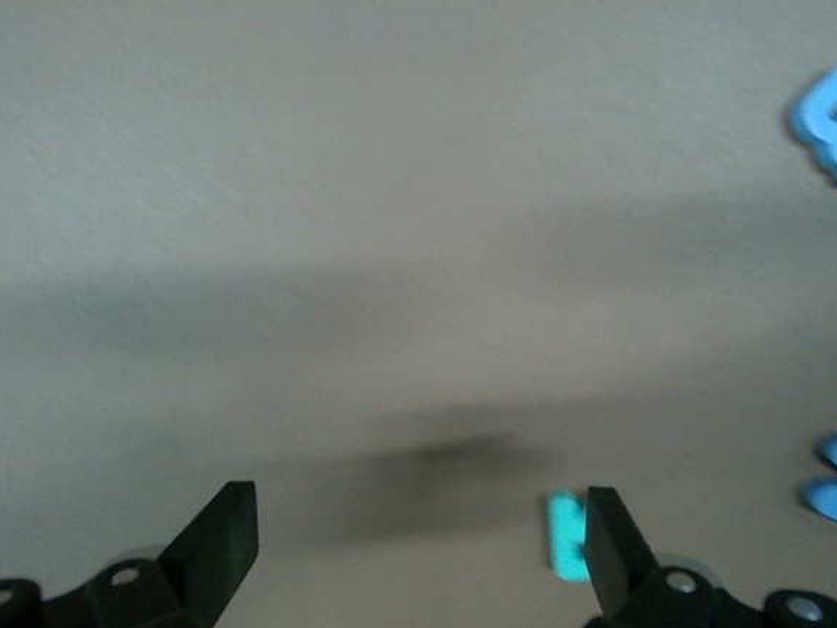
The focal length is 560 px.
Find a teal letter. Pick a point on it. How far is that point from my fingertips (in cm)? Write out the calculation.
Where the fingertips would meet: pixel (422, 513), depth ≈ 16.4 cm
Teal letter: pixel (566, 533), depth ≈ 20.6 cm
Ahead = object depth - fingertip depth = 20.6 - 16.4 = 4.2 cm
Right of the fingertips ≈ 5.1 cm
Down from the fingertips ≈ 2.3 cm
Straight-line distance = √(ahead² + right² + down²) = √(4.2² + 5.1² + 2.3²) = 7.0 cm
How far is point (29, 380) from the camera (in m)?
0.20
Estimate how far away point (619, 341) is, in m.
0.20
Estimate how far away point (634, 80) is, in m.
0.19
